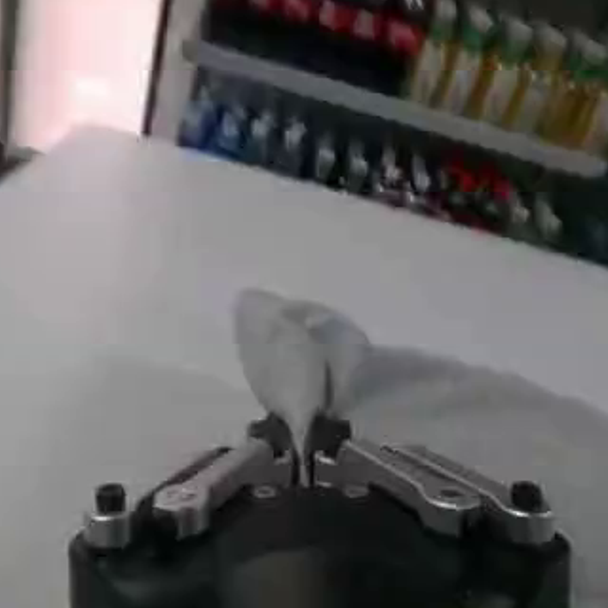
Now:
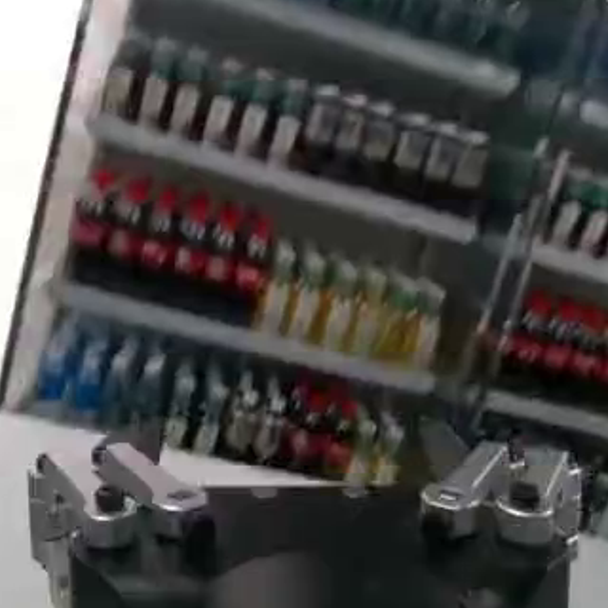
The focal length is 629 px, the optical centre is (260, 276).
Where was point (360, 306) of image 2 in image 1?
[529, 74]
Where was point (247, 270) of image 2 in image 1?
[400, 28]
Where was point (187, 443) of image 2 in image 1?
hidden
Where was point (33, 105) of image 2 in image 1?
out of view
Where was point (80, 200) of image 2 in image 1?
out of view
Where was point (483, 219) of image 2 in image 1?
out of view
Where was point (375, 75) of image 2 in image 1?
out of view
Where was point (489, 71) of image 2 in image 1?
out of view
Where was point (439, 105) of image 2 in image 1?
out of view
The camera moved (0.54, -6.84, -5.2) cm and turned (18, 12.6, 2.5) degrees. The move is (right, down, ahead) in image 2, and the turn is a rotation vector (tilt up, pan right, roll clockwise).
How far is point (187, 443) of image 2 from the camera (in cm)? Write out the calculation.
Match in image 1: hidden, so can't triangulate
Depth by eye ≈ 141.2 cm
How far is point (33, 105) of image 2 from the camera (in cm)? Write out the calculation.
Match in image 1: out of view, so can't triangulate
Depth by eye ≈ 186.3 cm
